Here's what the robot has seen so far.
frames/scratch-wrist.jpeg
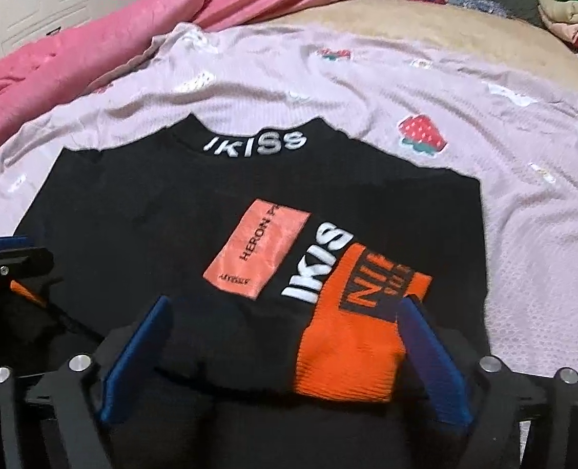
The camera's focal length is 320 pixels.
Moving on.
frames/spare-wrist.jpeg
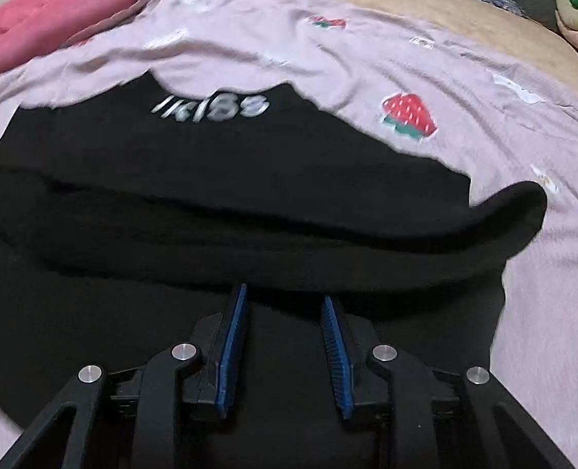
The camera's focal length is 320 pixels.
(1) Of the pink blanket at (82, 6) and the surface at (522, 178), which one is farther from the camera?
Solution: the pink blanket at (82, 6)
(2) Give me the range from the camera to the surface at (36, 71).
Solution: 32.3 centimeters
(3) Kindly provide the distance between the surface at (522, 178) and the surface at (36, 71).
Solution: 63.8 centimeters
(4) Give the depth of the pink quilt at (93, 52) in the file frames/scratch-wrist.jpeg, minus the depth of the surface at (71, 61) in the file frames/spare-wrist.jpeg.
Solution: 18.8 centimeters
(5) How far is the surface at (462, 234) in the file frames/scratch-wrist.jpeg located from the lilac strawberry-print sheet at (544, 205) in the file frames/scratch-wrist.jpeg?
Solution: 12.0 centimeters
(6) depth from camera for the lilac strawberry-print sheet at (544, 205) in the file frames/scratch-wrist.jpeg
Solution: 21.0 centimeters
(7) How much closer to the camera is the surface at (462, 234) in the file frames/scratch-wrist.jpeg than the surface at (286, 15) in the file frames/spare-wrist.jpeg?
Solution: 18.9 centimeters
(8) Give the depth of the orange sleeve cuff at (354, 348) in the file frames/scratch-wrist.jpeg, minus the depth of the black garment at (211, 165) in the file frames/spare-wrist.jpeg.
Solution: -4.2 centimeters
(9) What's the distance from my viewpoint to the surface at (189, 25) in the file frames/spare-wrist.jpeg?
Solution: 34.0 centimeters
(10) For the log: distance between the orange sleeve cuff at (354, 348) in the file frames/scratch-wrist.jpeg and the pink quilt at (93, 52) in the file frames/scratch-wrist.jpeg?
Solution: 67.0 centimeters
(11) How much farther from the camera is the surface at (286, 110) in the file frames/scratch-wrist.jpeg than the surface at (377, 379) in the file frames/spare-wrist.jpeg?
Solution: 25.2 centimeters
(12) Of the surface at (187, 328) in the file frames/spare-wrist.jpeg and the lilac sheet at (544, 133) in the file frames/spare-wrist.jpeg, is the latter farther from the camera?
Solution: yes
